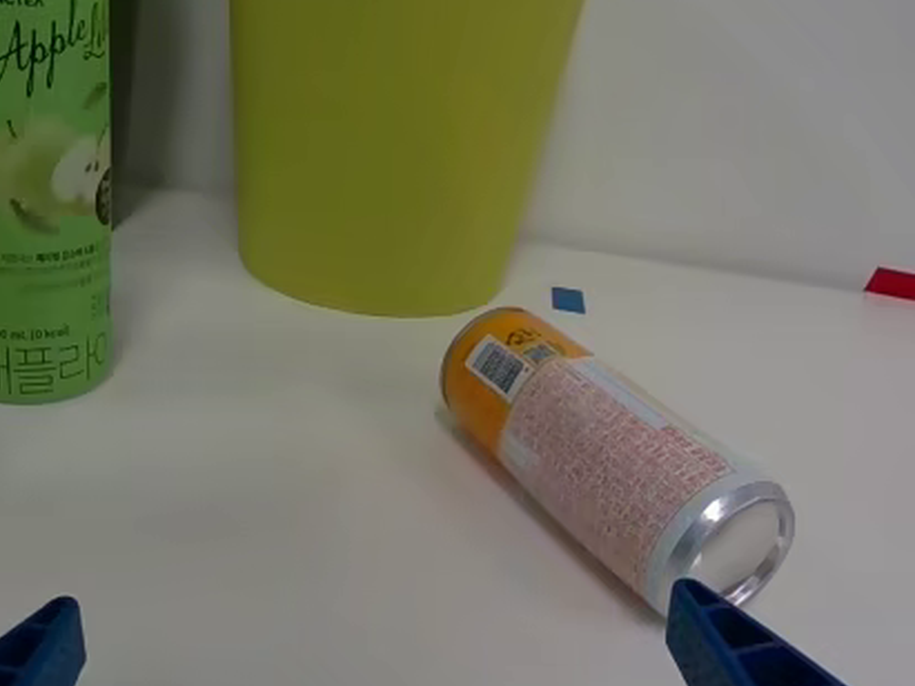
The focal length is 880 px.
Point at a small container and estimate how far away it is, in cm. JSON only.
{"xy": [606, 459], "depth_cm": 27.4}
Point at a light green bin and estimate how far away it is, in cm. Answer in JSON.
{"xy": [406, 72], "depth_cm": 39.8}
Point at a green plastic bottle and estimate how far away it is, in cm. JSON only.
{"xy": [14, 206], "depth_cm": 30.0}
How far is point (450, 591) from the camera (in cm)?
27.3
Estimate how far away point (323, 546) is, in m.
0.285
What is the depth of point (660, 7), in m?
0.541
